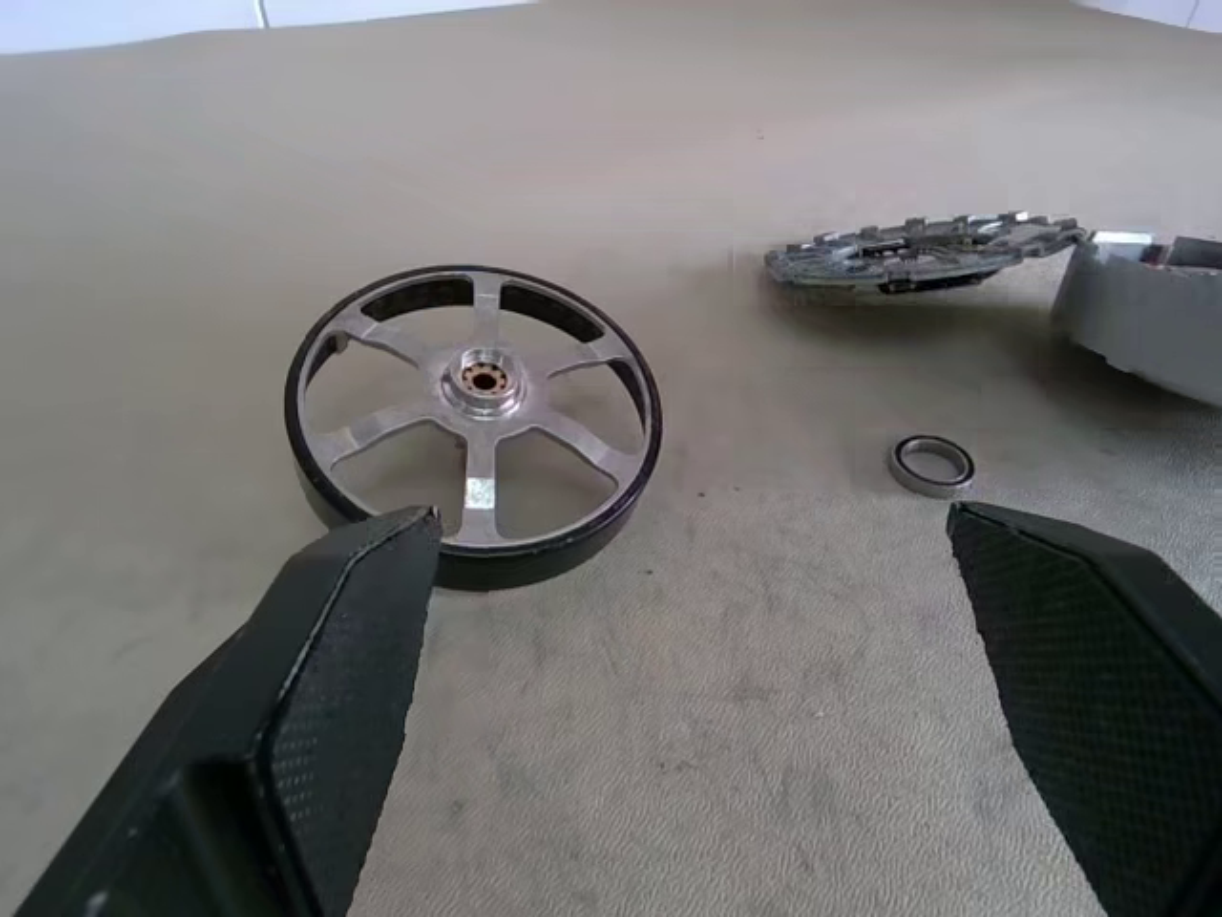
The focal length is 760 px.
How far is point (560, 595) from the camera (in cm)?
15.1
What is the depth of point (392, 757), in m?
0.085
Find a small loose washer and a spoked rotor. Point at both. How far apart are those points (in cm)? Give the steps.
Small loose washer: pixel (930, 465), depth ≈ 18.5 cm
Spoked rotor: pixel (476, 421), depth ≈ 15.1 cm
Gap in the image plane ≈ 10.6 cm
Depth gap = 18.5 - 15.1 = 3.4 cm
Total distance = √(gap in the image plane² + depth gap²) = √(10.6² + 3.4²) = 11.1 cm
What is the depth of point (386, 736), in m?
0.082
